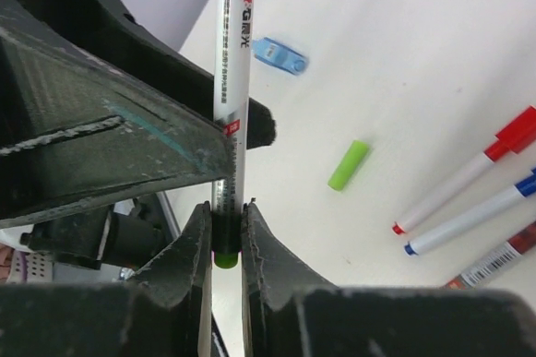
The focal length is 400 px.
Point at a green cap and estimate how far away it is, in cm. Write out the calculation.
Location: (355, 155)
Opposite edges: (334, 188), (363, 142)
Apparent size = sqrt((363 - 334)^2 + (188 - 142)^2) = 54 px
True size ≈ 4.1 cm
Distance = focal length * true size / apparent size = 400 * 4.1 / 54 = 30.4 cm
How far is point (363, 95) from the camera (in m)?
0.32
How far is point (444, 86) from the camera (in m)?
0.27
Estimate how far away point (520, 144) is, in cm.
21.6
